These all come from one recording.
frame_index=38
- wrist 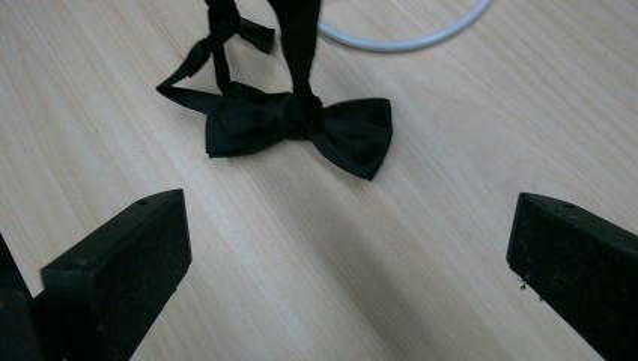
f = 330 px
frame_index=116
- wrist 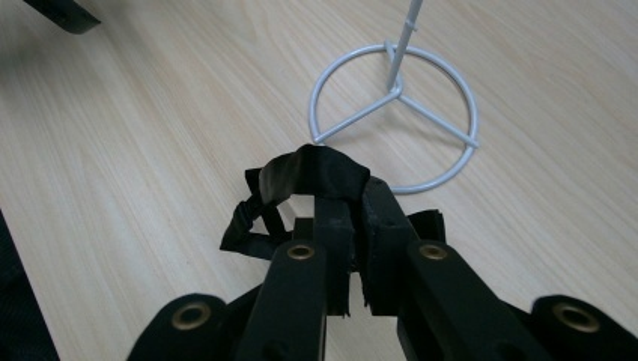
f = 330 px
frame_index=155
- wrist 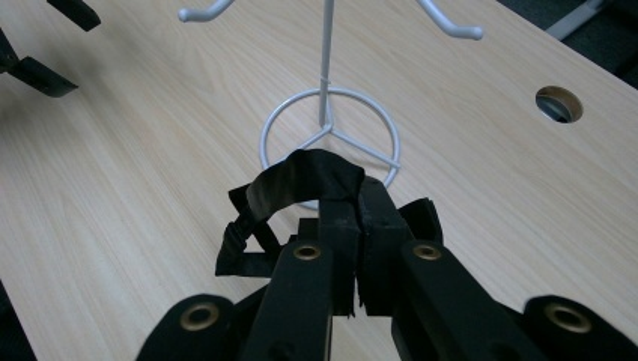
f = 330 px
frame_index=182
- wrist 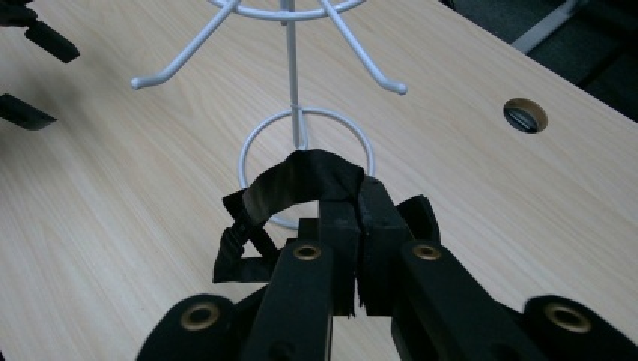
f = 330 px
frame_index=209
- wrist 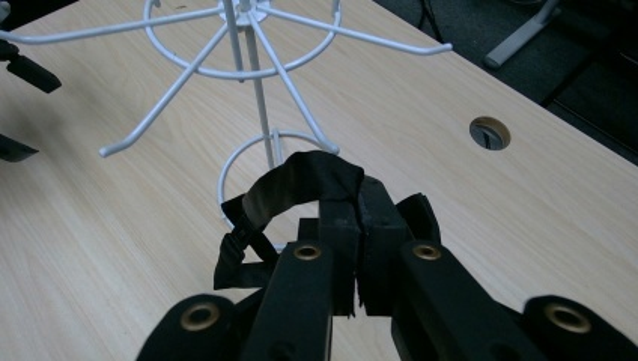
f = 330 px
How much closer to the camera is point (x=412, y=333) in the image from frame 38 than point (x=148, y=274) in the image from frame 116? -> 67 mm
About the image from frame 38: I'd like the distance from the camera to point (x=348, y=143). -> 173 mm
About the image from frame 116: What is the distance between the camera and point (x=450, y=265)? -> 68 mm
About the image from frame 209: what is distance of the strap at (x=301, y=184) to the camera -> 107 mm
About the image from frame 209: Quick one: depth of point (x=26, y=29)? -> 448 mm
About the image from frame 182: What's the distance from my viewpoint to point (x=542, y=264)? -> 295 mm
